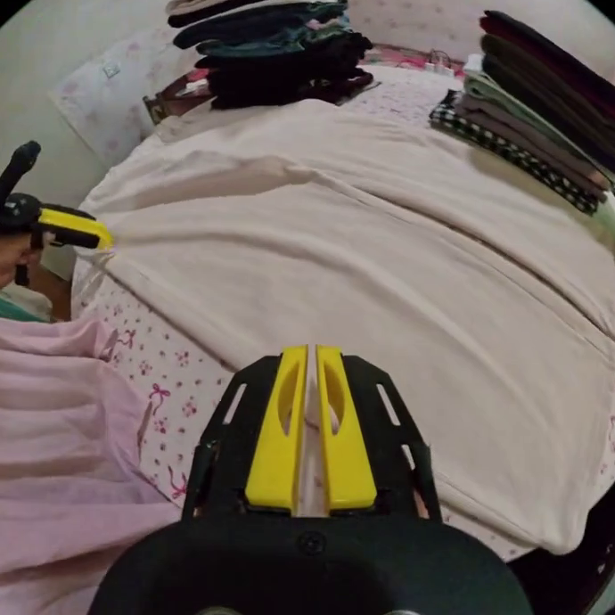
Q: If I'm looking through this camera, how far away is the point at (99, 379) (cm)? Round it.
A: 23 centimeters
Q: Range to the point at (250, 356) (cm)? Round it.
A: 23 centimeters
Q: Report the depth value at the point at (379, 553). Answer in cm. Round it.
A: 3 centimeters
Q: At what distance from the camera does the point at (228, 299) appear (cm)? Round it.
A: 26 centimeters
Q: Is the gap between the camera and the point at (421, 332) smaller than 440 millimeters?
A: Yes
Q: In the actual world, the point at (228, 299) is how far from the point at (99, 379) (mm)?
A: 196 millimeters
